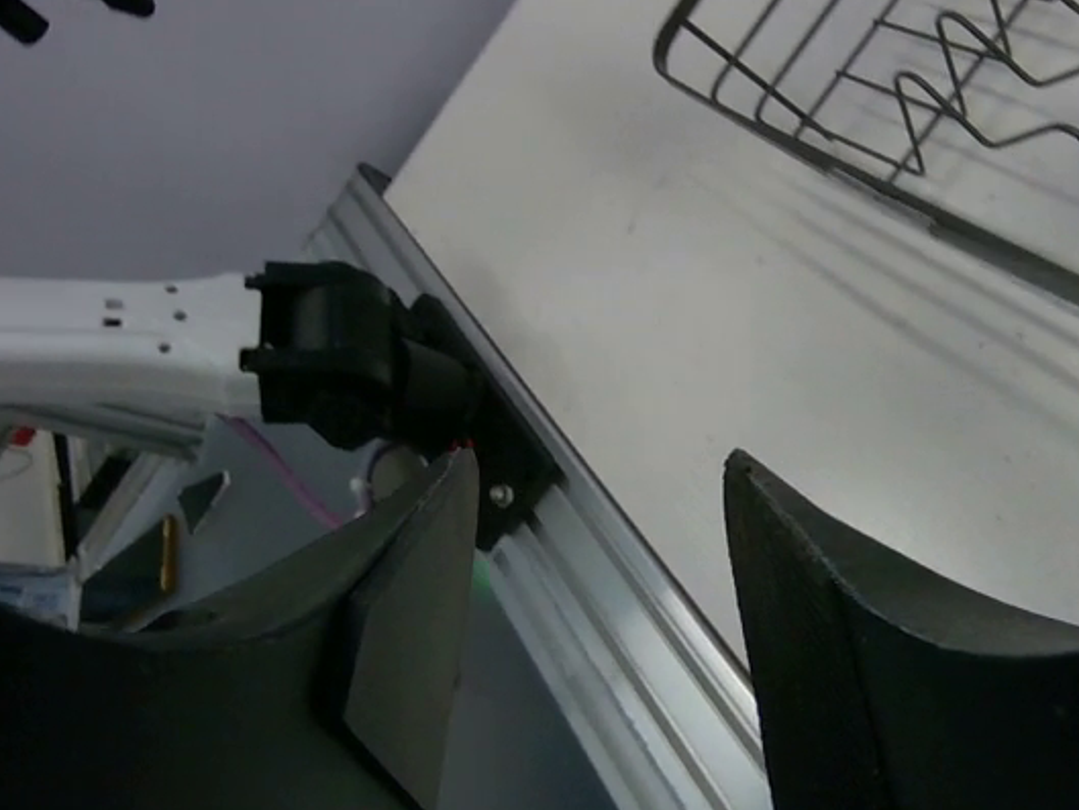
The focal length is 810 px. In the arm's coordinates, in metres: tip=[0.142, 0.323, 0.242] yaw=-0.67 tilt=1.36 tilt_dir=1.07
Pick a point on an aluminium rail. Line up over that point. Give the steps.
Aluminium rail: at (629, 635)
Spot straight below the gripper: (963, 596)
Gap right in the image ≈ -0.163 m
Gap up in the image ≈ -0.004 m
Image right, in the arm's axes = (cos(yaw), sin(yaw)) = (cos(-0.67), sin(-0.67)) = (0.784, -0.621)
Image up, in the arm's axes = (-sin(yaw), cos(yaw)) = (0.621, 0.784)
Move = gap right × image right + gap up × image up = -0.163 × (0.784, -0.621) + (-0.004) × (0.621, 0.784) = (-0.130, 0.098) m
Target = tip + move = (0.142, 0.323) + (-0.130, 0.098) = (0.012, 0.421) m
Distance to move = √((-0.130)² + 0.098²) = 0.163 m
Lined up before the move (within 0.02 m)? 0.163 ≥ 0.02, so no
